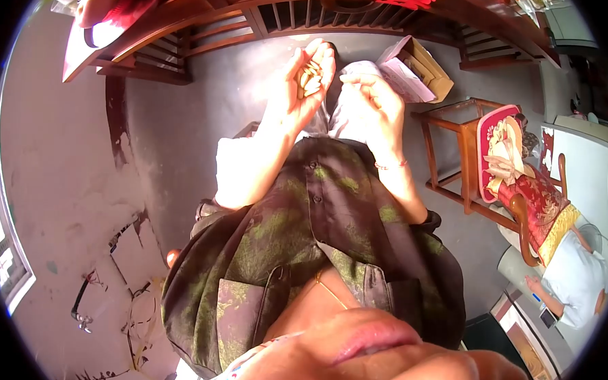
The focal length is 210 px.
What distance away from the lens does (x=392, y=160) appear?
11.13 inches

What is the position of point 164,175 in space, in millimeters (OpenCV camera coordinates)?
(-801, -75, 1013)

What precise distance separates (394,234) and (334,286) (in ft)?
0.39

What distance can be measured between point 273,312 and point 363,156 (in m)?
0.30

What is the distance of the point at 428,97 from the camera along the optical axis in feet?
2.27

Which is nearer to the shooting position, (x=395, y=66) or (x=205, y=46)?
(x=395, y=66)

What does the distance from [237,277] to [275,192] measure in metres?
0.14

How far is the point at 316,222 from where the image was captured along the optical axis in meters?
0.27

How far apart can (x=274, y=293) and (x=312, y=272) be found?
0.173 ft

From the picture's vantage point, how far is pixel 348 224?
26.5cm

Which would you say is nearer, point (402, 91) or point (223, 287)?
point (223, 287)

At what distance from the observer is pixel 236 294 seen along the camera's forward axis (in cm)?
17.6

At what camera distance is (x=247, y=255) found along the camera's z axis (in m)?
0.23

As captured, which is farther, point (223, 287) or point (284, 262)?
point (284, 262)

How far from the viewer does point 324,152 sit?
1.210ft

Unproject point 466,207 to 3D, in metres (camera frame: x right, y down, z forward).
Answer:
(0.706, 0.084, 0.711)

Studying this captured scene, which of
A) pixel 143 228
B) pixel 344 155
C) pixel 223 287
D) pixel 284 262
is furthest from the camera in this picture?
pixel 143 228

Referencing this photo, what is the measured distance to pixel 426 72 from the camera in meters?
0.73

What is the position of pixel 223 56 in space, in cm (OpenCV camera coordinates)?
(-40.5, -65.7, 83.2)

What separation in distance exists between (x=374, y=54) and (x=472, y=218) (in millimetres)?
1276

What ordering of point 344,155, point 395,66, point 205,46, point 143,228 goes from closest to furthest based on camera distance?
point 344,155, point 395,66, point 205,46, point 143,228

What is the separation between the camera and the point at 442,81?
0.68 meters

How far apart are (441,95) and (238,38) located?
959mm
